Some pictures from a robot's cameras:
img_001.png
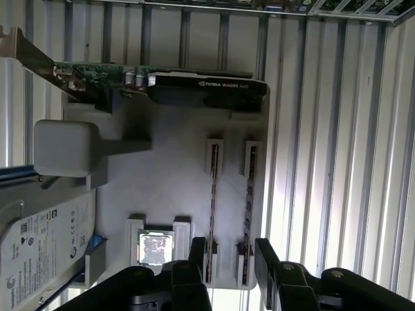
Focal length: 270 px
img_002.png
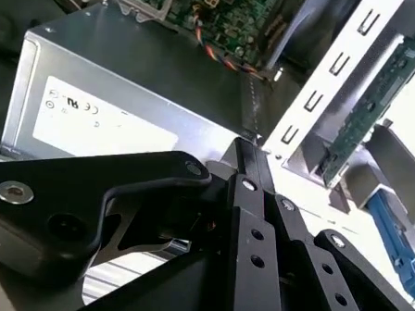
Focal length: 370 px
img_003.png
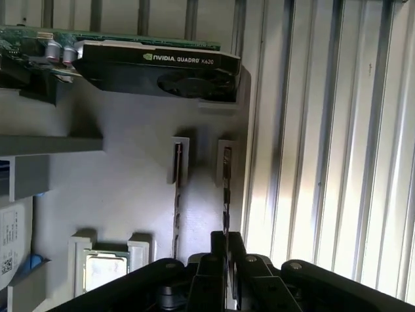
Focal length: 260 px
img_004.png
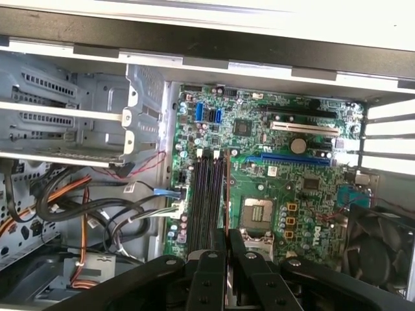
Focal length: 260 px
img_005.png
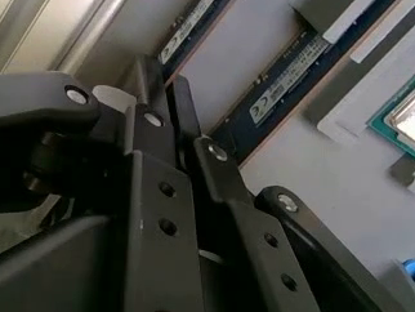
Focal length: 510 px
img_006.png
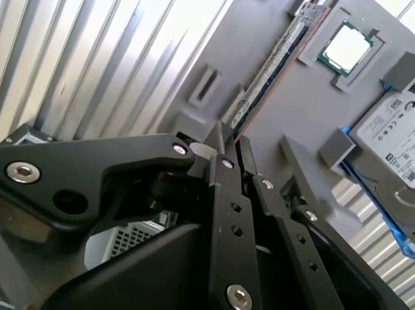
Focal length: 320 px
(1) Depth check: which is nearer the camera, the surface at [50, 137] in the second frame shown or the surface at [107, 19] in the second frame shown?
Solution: the surface at [50, 137] in the second frame shown
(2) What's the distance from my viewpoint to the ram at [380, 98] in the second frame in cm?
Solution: 29.5 cm
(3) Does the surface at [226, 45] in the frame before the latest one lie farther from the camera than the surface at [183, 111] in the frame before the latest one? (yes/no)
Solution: yes
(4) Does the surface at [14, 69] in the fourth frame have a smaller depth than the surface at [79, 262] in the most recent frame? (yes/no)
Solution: no
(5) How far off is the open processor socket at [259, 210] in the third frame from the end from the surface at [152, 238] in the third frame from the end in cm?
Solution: 15.0 cm
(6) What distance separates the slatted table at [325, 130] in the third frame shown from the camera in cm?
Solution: 21.3 cm
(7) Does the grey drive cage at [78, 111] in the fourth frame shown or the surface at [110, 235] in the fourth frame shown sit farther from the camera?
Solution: the surface at [110, 235] in the fourth frame shown
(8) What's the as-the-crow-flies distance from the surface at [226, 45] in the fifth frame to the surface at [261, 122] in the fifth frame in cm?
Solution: 2.8 cm
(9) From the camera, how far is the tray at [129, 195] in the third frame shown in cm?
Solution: 21.3 cm
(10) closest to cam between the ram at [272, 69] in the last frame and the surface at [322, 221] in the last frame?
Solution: the surface at [322, 221] in the last frame
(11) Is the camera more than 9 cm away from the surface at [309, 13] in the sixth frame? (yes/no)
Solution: yes
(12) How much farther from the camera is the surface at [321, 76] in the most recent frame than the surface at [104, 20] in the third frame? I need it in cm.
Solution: 9.8 cm
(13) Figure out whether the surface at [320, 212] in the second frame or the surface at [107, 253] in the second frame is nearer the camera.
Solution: the surface at [107, 253] in the second frame
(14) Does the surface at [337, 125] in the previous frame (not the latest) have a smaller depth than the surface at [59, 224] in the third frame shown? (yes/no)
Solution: yes
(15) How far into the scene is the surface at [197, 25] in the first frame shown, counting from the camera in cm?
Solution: 27.1 cm
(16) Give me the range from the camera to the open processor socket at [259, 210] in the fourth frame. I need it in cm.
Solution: 34.3 cm
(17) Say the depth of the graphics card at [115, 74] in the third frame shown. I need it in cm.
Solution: 14.9 cm
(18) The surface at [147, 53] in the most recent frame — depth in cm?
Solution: 29.9 cm
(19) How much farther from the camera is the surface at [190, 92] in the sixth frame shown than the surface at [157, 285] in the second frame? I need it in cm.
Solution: 24.3 cm
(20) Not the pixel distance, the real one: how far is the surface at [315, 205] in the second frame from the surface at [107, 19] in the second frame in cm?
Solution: 21.0 cm
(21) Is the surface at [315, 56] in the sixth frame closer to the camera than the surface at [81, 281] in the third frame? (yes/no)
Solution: no
